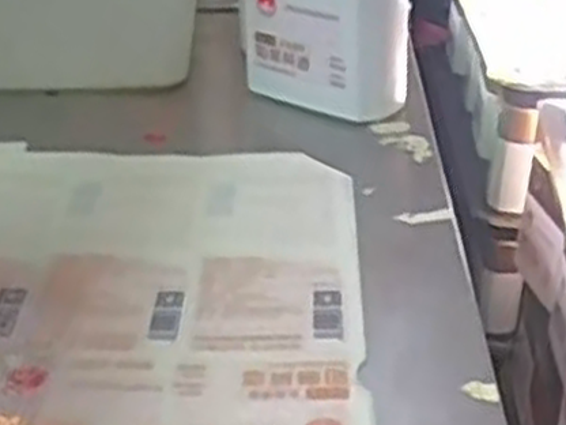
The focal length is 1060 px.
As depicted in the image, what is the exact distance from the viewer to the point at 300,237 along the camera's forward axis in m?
0.550

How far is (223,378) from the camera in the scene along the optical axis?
45.4 centimetres

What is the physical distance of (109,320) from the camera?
1.600 feet

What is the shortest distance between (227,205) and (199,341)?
12.0cm

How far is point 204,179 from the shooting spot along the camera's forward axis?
60.5 centimetres

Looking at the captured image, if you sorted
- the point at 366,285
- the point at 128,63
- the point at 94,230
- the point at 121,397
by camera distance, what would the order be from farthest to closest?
the point at 128,63 > the point at 94,230 > the point at 366,285 > the point at 121,397

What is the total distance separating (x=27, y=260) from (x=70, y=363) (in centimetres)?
9.0

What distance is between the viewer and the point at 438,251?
1.774 feet

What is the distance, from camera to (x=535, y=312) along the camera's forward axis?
1.165 meters

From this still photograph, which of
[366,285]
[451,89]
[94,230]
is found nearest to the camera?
[366,285]

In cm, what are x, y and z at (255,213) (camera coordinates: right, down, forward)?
(-1.5, 0.0, 56.8)

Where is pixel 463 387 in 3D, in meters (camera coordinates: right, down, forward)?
(0.075, 0.073, 0.443)

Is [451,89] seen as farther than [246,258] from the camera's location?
Yes

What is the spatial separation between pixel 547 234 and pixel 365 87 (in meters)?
0.473

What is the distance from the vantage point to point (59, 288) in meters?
0.510

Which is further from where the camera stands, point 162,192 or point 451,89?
point 451,89

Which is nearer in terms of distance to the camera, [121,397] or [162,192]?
[121,397]

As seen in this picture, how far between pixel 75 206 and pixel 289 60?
0.177m

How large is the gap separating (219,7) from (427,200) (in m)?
0.389

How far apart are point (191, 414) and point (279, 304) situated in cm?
8.7

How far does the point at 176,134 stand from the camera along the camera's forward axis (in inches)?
28.03

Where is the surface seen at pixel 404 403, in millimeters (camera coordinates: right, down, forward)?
(50, 78, 437)

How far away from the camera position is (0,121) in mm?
691
